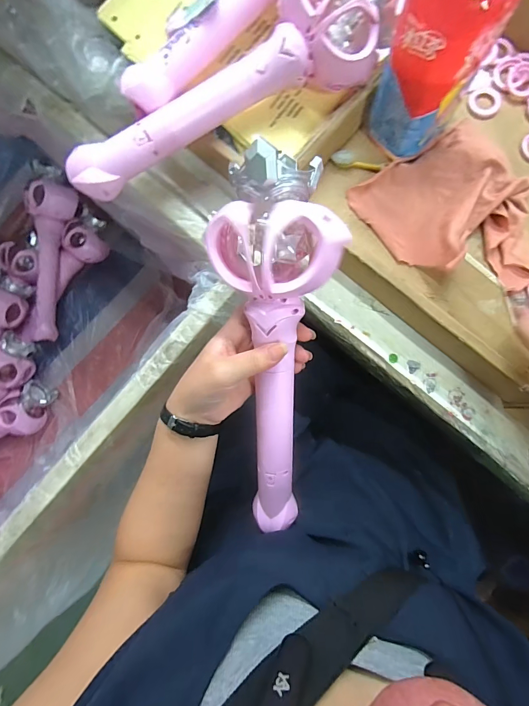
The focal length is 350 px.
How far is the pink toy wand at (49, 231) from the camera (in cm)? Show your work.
Edges: (52, 177), (52, 341)
Real span: about 34.1 cm
Span in pixels = 341 - 177 = 164 px
Distance = focal length * real span / span in pixels = 350 * 34.1 / 164 = 72.8 cm
